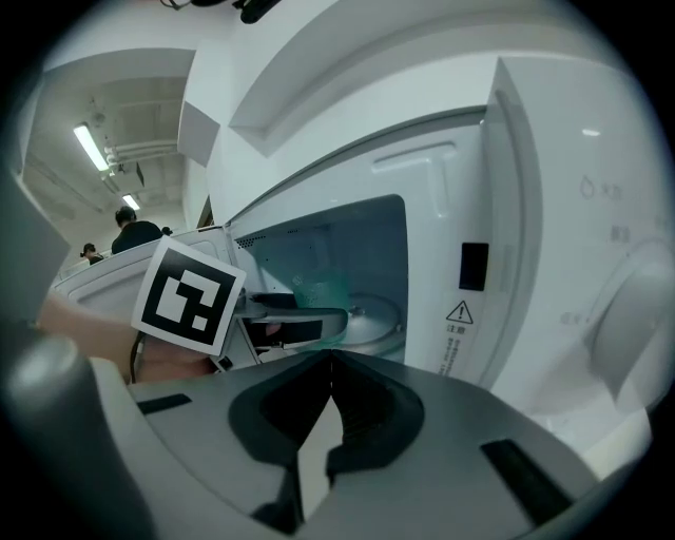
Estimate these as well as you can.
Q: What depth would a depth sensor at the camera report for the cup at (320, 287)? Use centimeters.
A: 19.9 cm
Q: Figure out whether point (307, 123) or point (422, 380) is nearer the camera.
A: point (422, 380)
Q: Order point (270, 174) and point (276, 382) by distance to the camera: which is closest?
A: point (276, 382)
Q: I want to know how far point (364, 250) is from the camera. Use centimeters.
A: 38.4 cm
